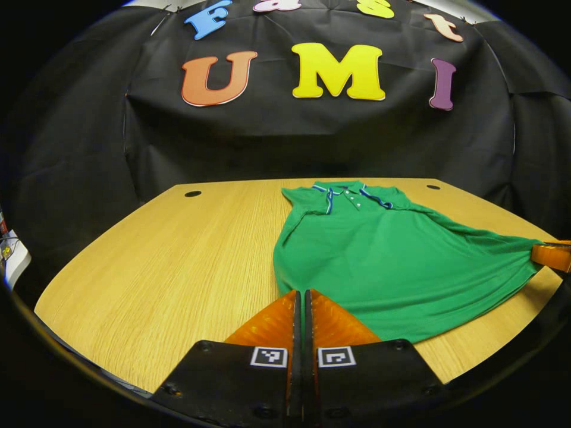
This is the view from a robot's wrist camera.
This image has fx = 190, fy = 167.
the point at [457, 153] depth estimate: 54.4 centimeters.
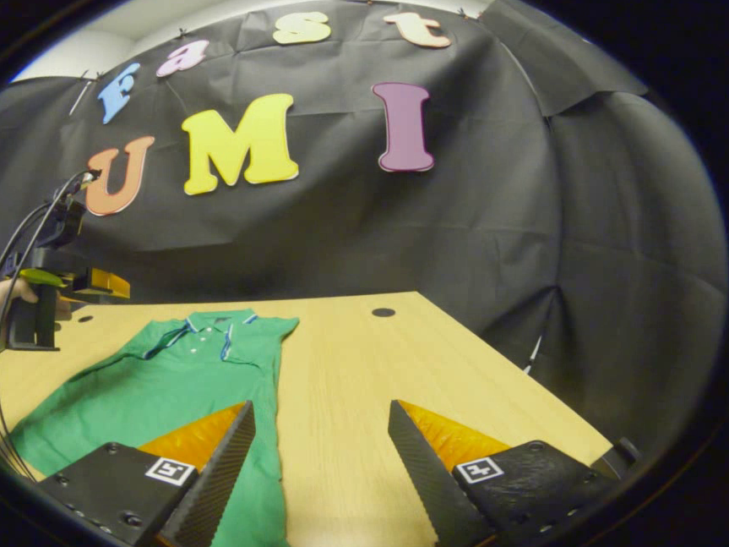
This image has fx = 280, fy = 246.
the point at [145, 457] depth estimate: 4.7 centimeters.
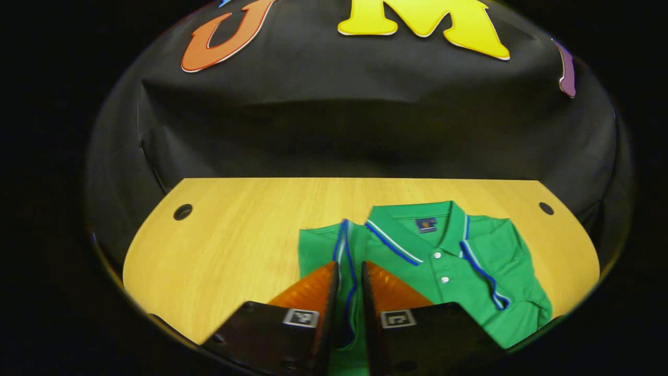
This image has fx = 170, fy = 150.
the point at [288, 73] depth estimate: 20.0 centimeters.
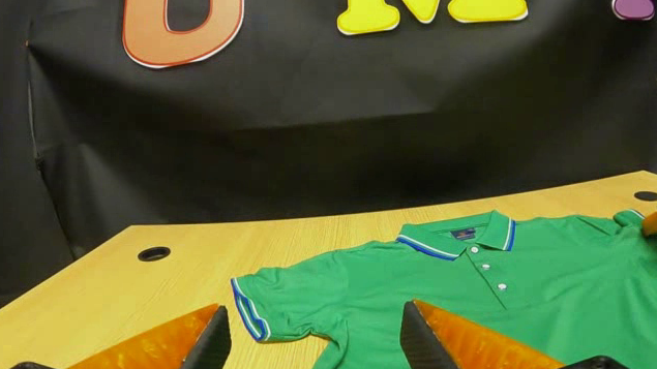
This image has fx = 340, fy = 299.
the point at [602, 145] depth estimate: 52.2 centimeters.
